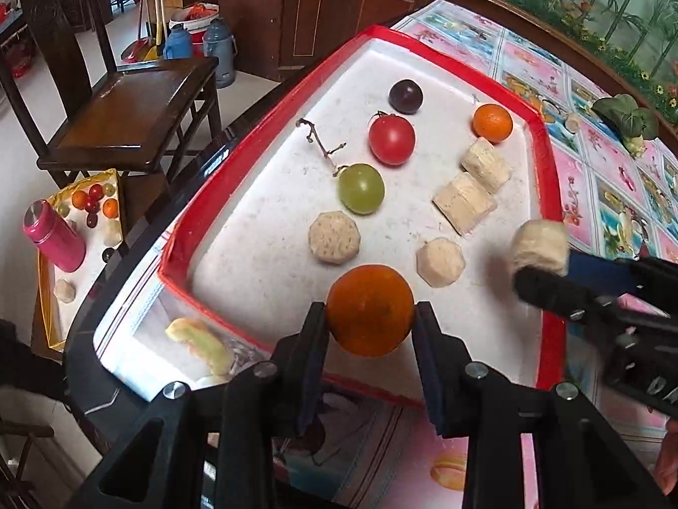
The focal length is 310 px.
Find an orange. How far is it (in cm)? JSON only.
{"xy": [492, 124], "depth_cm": 23.0}
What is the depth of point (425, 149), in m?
0.220
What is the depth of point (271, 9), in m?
1.081
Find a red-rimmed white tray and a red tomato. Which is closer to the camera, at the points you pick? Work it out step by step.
Red-rimmed white tray: pixel (238, 258), depth ≈ 14.6 cm
Red tomato: pixel (391, 135), depth ≈ 18.4 cm
Comparison: 14.6 < 18.4
Closer to the camera: red-rimmed white tray
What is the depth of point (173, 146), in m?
0.626
